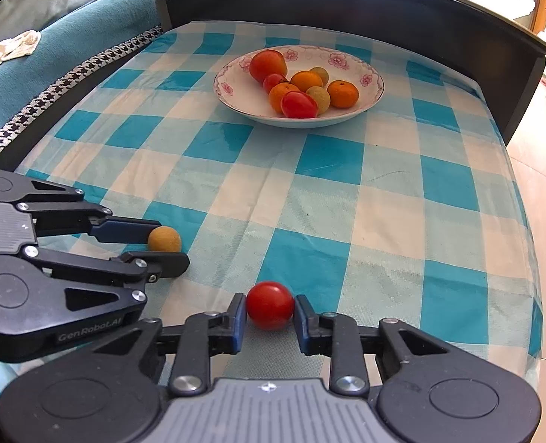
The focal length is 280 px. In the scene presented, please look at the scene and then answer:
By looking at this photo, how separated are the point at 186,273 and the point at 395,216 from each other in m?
0.161

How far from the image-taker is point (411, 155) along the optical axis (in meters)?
0.235

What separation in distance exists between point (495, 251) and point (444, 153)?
112mm

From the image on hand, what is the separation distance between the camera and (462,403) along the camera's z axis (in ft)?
0.132

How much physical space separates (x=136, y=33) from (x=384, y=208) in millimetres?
517

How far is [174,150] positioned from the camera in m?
0.260

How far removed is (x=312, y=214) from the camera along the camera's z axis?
20.8cm

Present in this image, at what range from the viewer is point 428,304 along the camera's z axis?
0.519ft

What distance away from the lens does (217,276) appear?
0.604 ft

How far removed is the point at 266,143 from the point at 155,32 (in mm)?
417

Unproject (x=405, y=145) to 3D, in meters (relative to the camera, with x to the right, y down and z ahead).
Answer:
(0.129, -0.075, 0.244)

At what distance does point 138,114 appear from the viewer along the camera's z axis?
30.1cm

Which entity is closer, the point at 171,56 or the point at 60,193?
the point at 60,193

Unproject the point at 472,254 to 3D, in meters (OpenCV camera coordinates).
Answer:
(0.153, 0.023, 0.173)

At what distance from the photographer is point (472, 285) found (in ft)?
0.522

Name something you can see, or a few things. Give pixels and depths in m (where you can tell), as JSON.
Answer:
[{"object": "red tomato", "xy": [269, 304], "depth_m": 0.131}, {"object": "teal sofa", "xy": [60, 52]}]

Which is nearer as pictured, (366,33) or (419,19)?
(419,19)

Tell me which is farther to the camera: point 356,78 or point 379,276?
point 356,78
